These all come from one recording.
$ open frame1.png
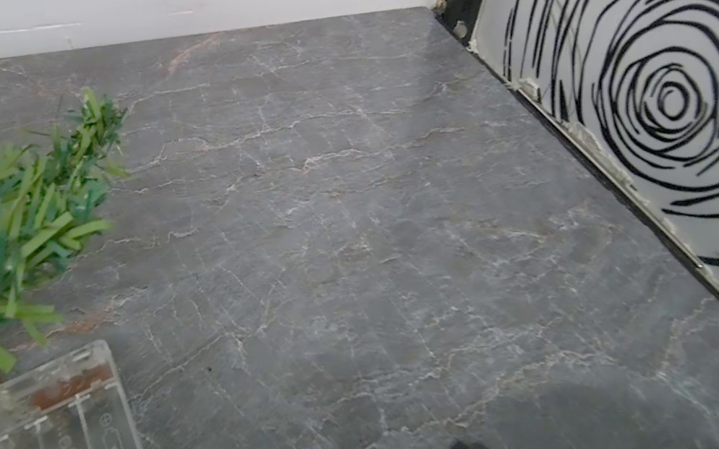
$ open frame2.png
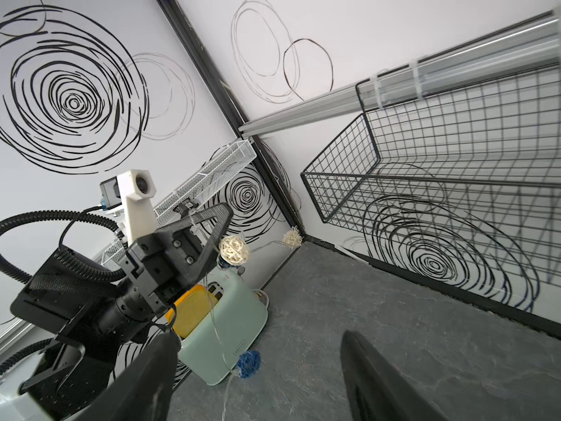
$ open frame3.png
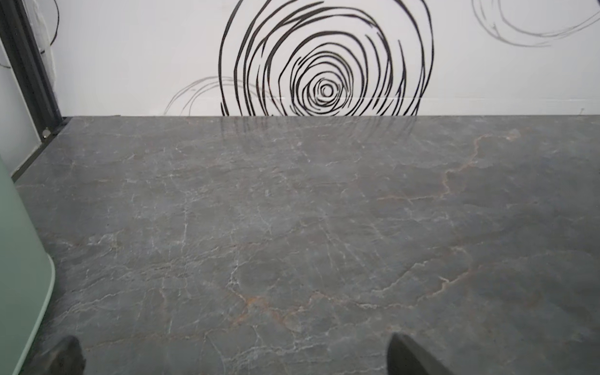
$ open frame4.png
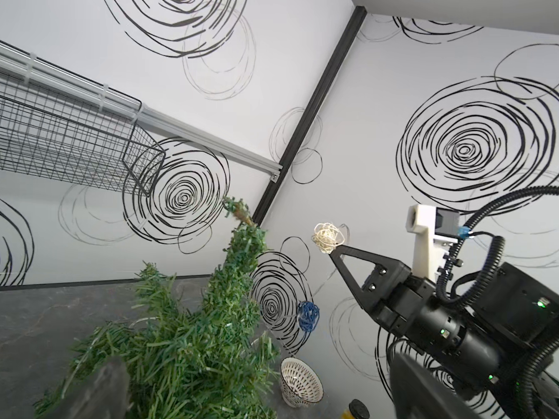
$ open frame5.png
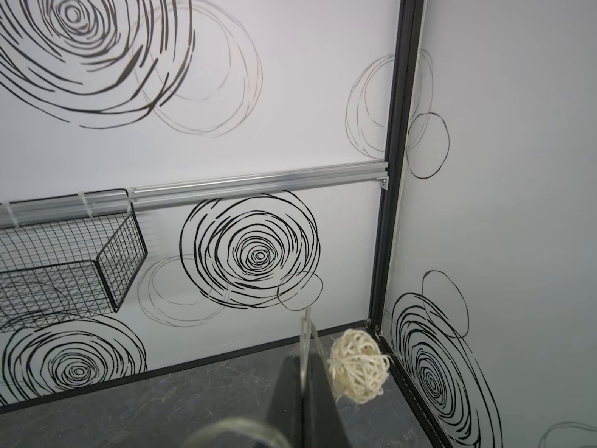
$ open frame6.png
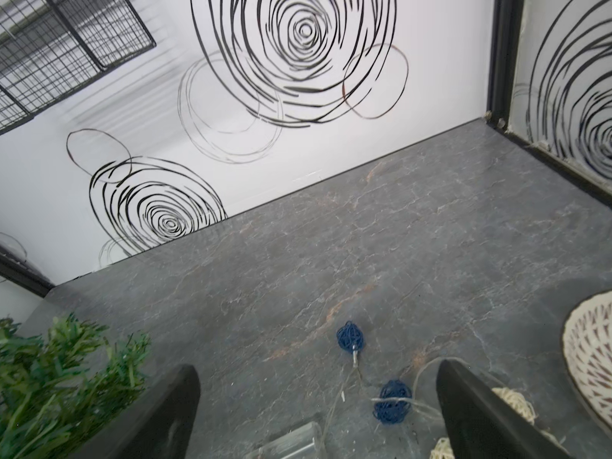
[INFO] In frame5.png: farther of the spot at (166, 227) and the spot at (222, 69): the spot at (166, 227)
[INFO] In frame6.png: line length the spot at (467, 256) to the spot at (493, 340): 9.8 cm
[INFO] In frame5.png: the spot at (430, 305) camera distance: 52.1 cm
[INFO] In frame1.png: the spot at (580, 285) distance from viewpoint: 26.7 cm
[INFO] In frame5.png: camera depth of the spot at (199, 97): 44.8 cm
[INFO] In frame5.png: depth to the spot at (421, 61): 46.6 cm
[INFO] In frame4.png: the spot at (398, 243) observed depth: 75.8 cm
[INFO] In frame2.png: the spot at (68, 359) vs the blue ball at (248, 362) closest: the spot at (68, 359)
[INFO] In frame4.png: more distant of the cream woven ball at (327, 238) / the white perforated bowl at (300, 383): the white perforated bowl
